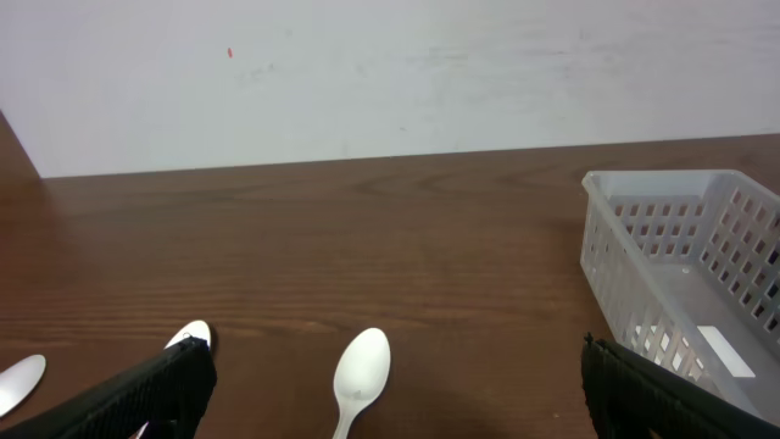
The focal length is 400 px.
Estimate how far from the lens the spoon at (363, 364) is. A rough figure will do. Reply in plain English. Approximately 286 millimetres.
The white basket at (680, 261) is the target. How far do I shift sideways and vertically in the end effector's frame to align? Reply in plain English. To line the gripper up with the white basket at (680, 261) in its own frame, it should move 264 millimetres to the right and 120 millimetres down.
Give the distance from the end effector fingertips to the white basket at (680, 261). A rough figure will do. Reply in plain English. Looks like 374 millimetres.
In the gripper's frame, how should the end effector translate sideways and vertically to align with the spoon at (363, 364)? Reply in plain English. The sideways and vertical offset from the gripper's axis to the spoon at (363, 364) is 21 millimetres to the left and 147 millimetres down.
